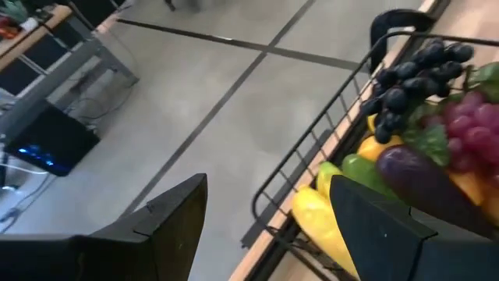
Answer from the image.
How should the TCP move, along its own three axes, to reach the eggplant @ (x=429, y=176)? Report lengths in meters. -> Right by 0.129 meters, down by 0.036 meters and forward by 0.079 meters
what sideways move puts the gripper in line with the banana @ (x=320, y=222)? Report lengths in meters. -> Right by 0.047 meters
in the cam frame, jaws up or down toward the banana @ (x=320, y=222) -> Down
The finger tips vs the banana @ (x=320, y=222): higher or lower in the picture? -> Higher
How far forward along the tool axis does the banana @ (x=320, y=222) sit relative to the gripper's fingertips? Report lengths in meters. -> 0.080 meters
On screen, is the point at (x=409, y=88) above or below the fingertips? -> Above
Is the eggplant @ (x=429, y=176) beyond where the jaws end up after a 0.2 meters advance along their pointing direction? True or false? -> False
